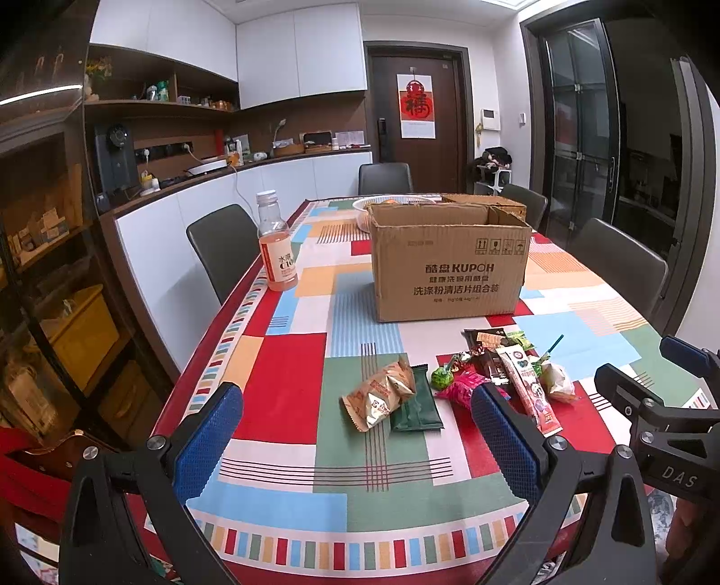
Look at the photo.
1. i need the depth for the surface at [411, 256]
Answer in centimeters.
Maybe 35.4 centimeters.
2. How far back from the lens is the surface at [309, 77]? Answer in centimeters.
Its depth is about 153.7 centimeters.
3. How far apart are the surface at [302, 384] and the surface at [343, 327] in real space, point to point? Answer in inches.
Looks like 4.8 inches.
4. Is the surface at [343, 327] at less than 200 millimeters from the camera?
No.
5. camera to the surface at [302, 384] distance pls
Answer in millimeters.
The depth is 328 millimeters.
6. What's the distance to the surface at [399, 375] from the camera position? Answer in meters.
Looks like 0.275 meters.
